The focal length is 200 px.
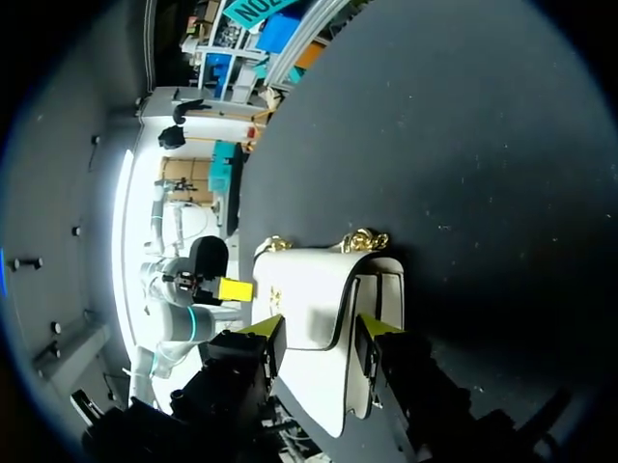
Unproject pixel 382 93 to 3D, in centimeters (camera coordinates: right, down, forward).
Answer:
(5.6, -13.2, 14.3)

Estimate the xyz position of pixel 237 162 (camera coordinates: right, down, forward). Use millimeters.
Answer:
(-596, -553, 1310)

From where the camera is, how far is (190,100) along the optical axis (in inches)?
90.39

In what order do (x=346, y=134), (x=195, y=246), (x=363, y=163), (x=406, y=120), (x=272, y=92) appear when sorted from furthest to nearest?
(x=272, y=92)
(x=195, y=246)
(x=346, y=134)
(x=363, y=163)
(x=406, y=120)

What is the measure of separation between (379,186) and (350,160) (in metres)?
0.05

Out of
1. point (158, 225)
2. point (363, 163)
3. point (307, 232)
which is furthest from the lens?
point (158, 225)

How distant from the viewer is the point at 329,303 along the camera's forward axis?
0.365ft

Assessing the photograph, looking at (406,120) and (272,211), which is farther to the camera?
(272,211)

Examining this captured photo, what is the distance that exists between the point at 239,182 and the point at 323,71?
4.144ft

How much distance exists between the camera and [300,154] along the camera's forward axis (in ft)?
0.93

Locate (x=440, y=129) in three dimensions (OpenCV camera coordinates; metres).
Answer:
(0.079, -0.072, 0.102)

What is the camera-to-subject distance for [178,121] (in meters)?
2.22

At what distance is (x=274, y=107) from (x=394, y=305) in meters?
2.92

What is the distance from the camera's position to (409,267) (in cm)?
12.6

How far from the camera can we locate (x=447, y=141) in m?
0.10

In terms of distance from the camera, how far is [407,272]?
12.8 centimetres

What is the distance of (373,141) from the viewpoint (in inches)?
6.19

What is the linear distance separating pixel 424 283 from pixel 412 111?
0.12 meters

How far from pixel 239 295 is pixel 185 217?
2.77m

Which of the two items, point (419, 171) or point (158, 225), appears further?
point (158, 225)

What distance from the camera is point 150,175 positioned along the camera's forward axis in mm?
2320

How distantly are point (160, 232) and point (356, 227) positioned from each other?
135.1 centimetres
